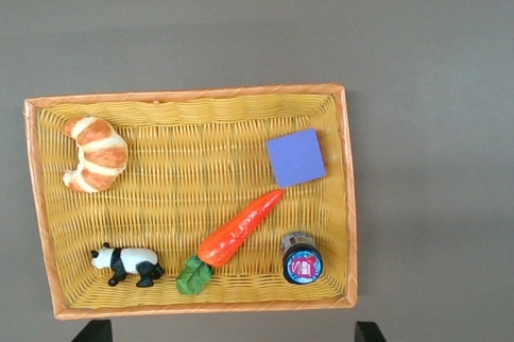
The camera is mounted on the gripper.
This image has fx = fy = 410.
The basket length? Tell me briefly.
At its longest, the basket measures roughly 0.396 metres.
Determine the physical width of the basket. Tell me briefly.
Side to side, the width of the basket is about 0.276 metres.
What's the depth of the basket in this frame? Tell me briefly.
From the lens, the basket is about 0.567 metres away.
